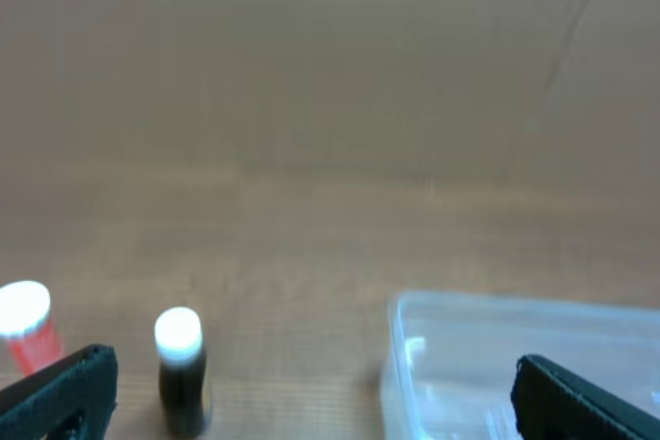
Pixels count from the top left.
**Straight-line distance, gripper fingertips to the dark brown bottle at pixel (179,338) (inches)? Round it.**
Measured from the fingertips, the dark brown bottle is 8 in away.

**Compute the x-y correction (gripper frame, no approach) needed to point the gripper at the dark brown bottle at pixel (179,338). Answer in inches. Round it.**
The in-plane displacement from the gripper axis to the dark brown bottle at pixel (179,338) amounts to 3 in to the left and 5 in down.

